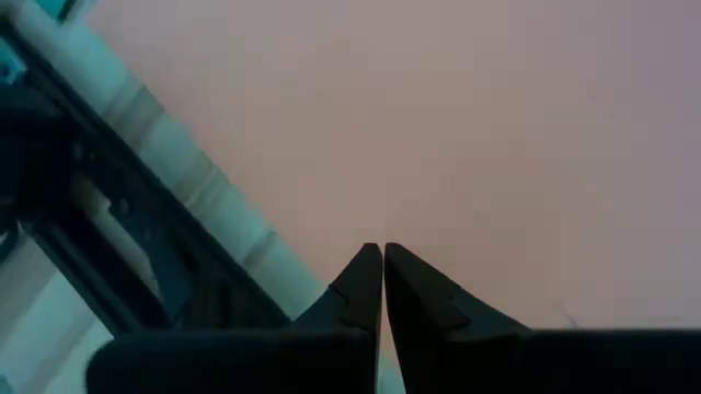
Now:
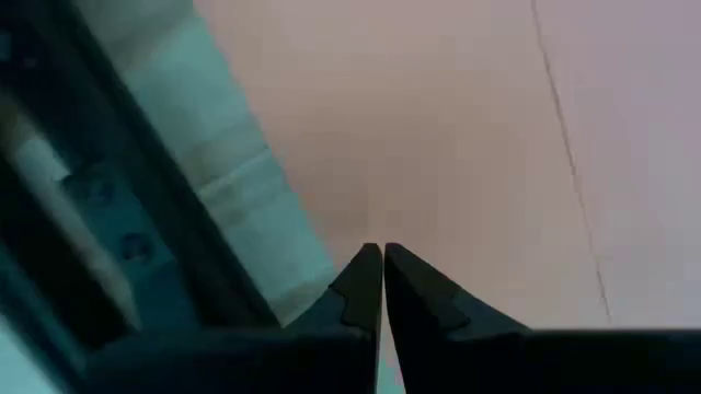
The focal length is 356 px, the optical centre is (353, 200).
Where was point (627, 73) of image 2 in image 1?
[383, 54]
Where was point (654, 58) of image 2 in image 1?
[393, 41]
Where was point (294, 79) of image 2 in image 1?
[218, 125]
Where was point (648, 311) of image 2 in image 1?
[470, 187]
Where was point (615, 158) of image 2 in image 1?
[399, 100]
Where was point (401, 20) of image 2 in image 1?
[260, 75]
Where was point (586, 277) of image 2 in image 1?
[418, 178]
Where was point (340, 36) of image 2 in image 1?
[234, 95]
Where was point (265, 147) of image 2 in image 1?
[214, 168]
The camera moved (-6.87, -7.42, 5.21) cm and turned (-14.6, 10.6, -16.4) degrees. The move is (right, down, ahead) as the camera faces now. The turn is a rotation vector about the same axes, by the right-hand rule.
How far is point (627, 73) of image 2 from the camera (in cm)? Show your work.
Same point in image 1: (383, 54)
Lens distortion: small
Corrected for the turn = (383, 54) rotated by (14.6, -10.6, 16.4) degrees = (377, -56)
Disparity in x = 377 - 627 = -250 px
Pixels from centre = 377 - 353 = 24 px
Depth = (focal length · move right - pixels from centre · move ahead) / disparity = (356 · (-6.87) - 24 · 5.21) / (-250) = (-2445.72 - 125.04) / (-250) = -2570.76 / (-250) = 10.3 cm
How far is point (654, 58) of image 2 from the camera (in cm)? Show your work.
Same point in image 1: (393, 41)
Lens distortion: small
Corrected for the turn = (393, 41) rotated by (14.6, -10.6, 16.4) degrees = (392, -68)
Disparity in x = 392 - 654 = -262 px
Pixels from centre = 392 - 353 = 39 px
Depth = (focal length · move right - pixels from centre · move ahead) / disparity = (356 · (-6.87) - 39 · 5.21) / (-262) = (-2445.72 - 203.19) / (-262) = -2648.91 / (-262) = 10.1 cm
